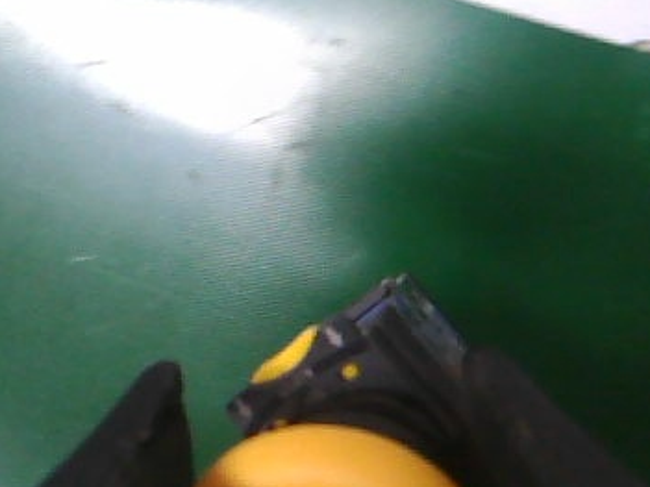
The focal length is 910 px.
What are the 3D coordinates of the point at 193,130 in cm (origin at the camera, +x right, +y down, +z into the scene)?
(-3.0, -2.6, 20.8)

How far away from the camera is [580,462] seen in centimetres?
8.8

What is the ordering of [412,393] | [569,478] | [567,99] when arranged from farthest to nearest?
[567,99] → [412,393] → [569,478]

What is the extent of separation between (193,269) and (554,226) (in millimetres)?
83

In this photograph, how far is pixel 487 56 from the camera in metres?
0.202

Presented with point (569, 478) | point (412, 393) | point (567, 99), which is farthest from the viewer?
point (567, 99)

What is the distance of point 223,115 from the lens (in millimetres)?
207

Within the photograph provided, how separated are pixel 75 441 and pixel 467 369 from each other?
13.4 centimetres

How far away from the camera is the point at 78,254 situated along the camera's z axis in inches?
8.36

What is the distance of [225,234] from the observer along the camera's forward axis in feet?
0.689

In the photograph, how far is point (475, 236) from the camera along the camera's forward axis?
0.681 ft

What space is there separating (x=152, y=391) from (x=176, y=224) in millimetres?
109

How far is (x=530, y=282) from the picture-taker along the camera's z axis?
20.8 centimetres

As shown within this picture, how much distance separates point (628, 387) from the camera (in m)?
0.210

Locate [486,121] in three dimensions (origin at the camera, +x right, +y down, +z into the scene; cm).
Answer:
(3.6, -2.8, 20.4)

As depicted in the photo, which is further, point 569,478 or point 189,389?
point 189,389

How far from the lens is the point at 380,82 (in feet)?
0.671

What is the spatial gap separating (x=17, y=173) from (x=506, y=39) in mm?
116

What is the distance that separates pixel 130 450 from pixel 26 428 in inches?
5.45

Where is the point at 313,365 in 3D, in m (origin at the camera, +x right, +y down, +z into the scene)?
(-0.001, 0.015, 0.116)

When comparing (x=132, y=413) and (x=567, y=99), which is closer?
(x=132, y=413)

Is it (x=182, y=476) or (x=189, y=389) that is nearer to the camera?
(x=182, y=476)

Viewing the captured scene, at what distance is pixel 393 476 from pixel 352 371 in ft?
0.076
